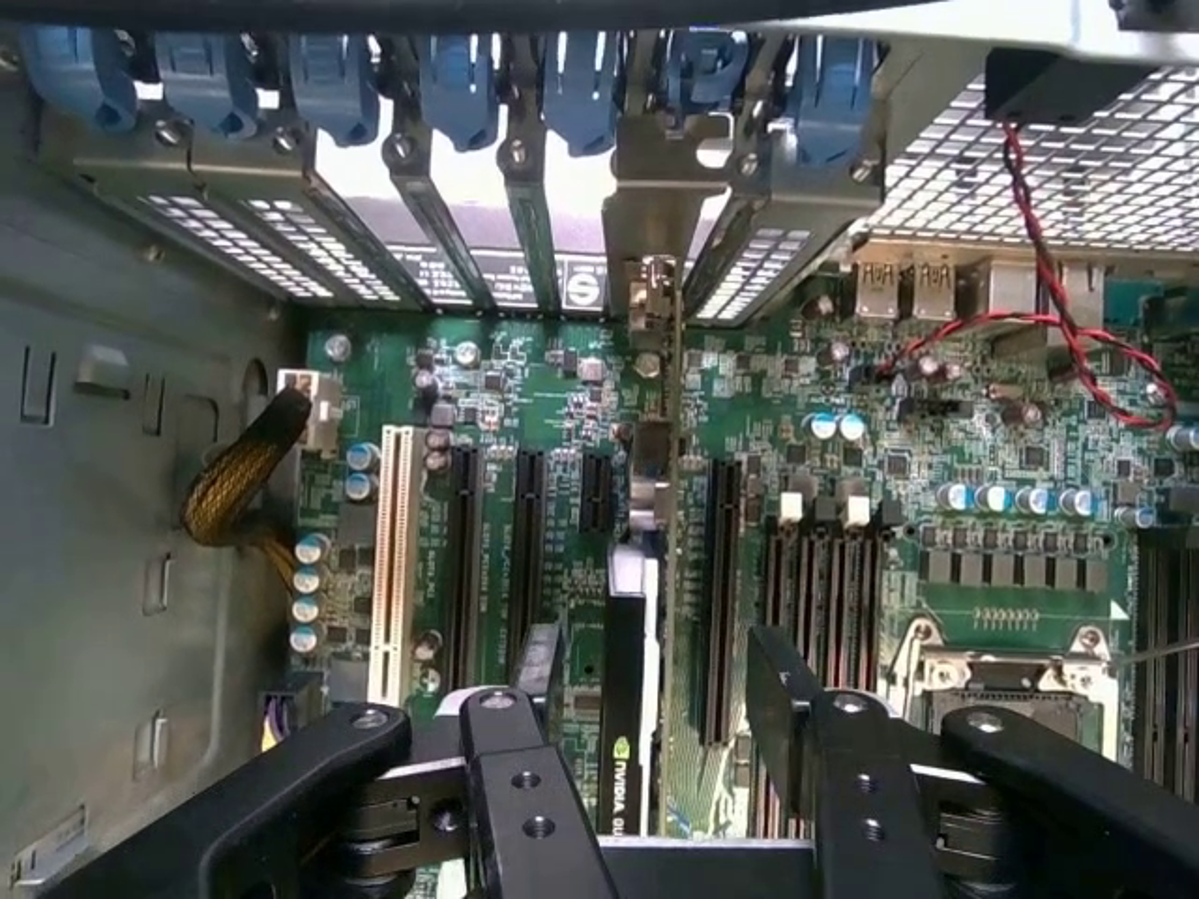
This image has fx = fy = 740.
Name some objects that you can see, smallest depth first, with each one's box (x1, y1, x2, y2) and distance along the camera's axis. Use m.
- blue plastic clip: [19, 26, 137, 133]; 0.116 m
- blue plastic clip: [154, 34, 259, 139]; 0.116 m
- blue plastic clip: [289, 34, 380, 146]; 0.117 m
- blue plastic clip: [420, 34, 498, 152]; 0.118 m
- blue plastic clip: [785, 36, 877, 167]; 0.118 m
- blue plastic clip: [541, 32, 618, 157]; 0.119 m
- blue plastic clip: [667, 28, 749, 125]; 0.121 m
- green computer motherboard: [294, 311, 1182, 837]; 0.239 m

